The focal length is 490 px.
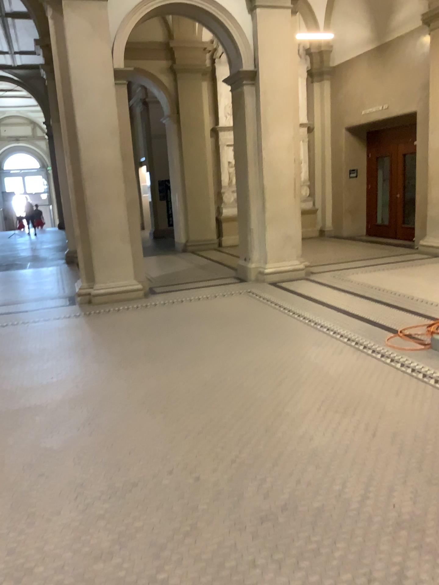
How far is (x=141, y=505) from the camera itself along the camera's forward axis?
7.87 ft

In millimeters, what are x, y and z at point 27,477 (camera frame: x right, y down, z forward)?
(-1050, 1053, 2682)

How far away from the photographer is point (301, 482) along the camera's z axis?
251 centimetres

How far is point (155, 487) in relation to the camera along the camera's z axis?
2543mm

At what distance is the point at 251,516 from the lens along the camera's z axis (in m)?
2.27

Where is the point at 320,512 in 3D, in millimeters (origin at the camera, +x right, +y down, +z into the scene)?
(473, 1053, 2275)

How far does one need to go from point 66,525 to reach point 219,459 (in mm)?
880

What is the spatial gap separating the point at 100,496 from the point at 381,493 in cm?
140

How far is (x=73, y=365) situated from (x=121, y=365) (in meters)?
0.44

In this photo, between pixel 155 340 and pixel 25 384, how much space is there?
1377 millimetres

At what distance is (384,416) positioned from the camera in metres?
3.16

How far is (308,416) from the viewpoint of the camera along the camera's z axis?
10.6 feet

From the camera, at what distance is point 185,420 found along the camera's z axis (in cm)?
326

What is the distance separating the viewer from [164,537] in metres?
2.17

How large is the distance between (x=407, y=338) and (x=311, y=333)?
0.90 meters

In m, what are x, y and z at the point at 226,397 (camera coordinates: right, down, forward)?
(0.06, 0.82, 3.58)

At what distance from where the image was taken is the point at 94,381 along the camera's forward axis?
3992 mm
